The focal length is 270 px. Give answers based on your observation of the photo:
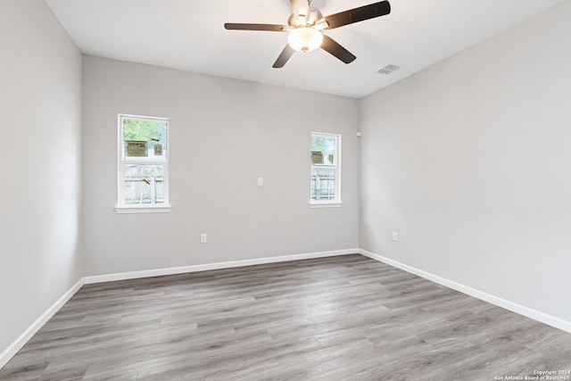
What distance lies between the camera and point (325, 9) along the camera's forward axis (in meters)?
2.38

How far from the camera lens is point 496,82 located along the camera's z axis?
2.72m

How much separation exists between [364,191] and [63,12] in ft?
14.2

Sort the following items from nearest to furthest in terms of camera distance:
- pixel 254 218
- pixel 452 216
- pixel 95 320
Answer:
pixel 95 320 → pixel 452 216 → pixel 254 218

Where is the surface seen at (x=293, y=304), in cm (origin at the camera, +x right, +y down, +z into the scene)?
(8, 114, 269)

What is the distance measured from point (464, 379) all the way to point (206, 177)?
3309 millimetres

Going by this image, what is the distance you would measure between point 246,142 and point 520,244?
3354mm

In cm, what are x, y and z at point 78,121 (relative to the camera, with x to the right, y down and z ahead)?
(-233, -77, 304)

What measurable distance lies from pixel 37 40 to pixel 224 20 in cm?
152

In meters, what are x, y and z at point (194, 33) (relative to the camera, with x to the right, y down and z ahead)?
(-0.93, -1.59, 2.73)

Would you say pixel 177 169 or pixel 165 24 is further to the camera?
pixel 177 169

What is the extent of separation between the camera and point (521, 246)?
2.53m

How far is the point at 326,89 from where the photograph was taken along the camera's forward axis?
4.30 m

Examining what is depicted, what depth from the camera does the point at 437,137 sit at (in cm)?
334

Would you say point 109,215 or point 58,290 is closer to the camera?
point 58,290

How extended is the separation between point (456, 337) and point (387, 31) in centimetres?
281

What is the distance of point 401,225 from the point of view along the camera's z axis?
389 centimetres

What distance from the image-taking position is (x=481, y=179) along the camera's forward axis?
2854 millimetres

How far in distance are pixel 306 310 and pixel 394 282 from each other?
1378mm

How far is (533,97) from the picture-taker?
2432 mm

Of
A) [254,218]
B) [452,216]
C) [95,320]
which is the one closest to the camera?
[95,320]

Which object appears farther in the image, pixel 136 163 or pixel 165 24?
pixel 136 163

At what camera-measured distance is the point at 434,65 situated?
3.37 meters
